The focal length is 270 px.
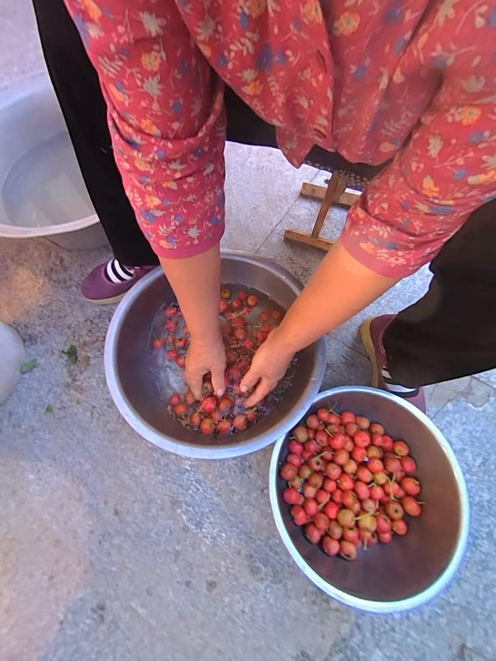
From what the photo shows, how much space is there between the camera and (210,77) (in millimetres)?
236

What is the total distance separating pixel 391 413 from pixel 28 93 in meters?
1.177

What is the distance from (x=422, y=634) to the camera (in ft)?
1.472

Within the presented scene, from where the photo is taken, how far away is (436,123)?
0.182 metres

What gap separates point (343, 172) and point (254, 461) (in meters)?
0.561

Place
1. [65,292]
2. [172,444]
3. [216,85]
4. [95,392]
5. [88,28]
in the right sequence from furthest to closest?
[65,292]
[95,392]
[172,444]
[216,85]
[88,28]

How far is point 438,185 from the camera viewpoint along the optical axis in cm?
20.3

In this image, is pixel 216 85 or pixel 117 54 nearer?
pixel 117 54

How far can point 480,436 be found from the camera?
558 mm

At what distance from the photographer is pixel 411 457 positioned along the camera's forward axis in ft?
1.634

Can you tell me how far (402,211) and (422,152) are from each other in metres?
0.049

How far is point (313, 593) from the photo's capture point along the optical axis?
460mm

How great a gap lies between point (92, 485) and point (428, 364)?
0.612 m

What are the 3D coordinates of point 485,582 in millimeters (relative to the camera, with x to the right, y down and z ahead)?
(423, 448, 478)

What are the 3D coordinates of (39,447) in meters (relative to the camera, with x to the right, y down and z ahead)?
(-0.411, 0.232, 0.530)

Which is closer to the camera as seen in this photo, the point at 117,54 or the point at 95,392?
the point at 117,54

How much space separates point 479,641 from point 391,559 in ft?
0.592

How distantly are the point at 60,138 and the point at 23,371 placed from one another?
0.626 metres

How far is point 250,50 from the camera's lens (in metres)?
0.192

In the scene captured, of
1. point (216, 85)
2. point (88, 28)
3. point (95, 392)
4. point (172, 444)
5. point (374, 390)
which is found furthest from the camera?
point (95, 392)

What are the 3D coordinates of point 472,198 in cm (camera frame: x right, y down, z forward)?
(16.7, -9.9, 20.0)

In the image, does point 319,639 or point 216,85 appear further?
point 319,639

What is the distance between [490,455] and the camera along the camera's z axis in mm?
546
